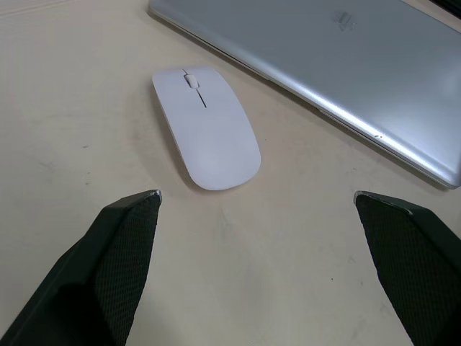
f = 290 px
(1) What's the minimum gripper opening that fits around the mouse? Give it in centimeters. Return JSON.
Solution: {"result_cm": 5.3}
(2) please estimate depth for the mouse
Give it in centimeters. Return JSON.
Solution: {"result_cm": 19.2}
